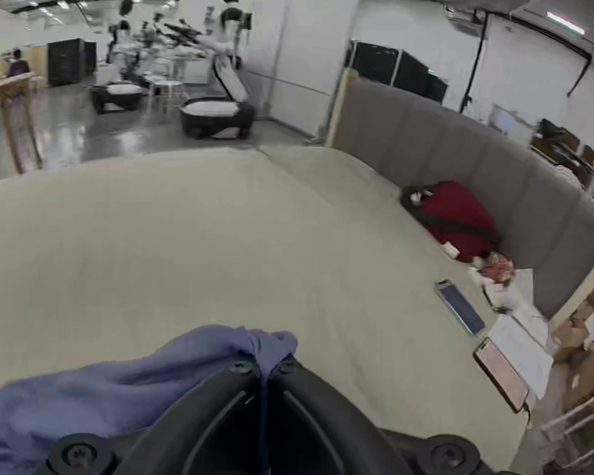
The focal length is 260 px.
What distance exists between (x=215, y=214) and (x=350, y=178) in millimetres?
515

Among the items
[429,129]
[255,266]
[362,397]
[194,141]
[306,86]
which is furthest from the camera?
[306,86]

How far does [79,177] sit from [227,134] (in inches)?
71.10

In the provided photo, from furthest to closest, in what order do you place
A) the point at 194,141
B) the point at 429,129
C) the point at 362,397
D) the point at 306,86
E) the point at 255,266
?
the point at 306,86
the point at 194,141
the point at 429,129
the point at 255,266
the point at 362,397

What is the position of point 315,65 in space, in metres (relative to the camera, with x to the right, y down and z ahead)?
(0.248, -1.806, 2.368)

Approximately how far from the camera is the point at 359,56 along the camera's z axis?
11.667 feet

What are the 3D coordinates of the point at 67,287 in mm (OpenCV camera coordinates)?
(-345, 79, 285)

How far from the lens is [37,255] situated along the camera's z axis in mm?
303

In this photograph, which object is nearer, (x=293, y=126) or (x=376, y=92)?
(x=376, y=92)

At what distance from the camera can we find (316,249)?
51.7 cm

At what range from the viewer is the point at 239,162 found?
2.578 ft

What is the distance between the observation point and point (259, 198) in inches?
24.66

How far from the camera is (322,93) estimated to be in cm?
244.3

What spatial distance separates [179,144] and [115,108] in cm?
156.6

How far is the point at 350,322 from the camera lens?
391mm

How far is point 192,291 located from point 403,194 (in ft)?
2.267

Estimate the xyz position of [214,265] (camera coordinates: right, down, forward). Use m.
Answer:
(-0.136, 0.047, 0.414)

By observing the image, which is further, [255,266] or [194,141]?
[194,141]

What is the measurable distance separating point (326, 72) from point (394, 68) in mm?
1681

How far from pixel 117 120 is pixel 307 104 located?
222.6 centimetres

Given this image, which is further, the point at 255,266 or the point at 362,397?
the point at 255,266

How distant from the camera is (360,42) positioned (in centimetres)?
343.5

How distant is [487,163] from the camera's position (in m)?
0.637
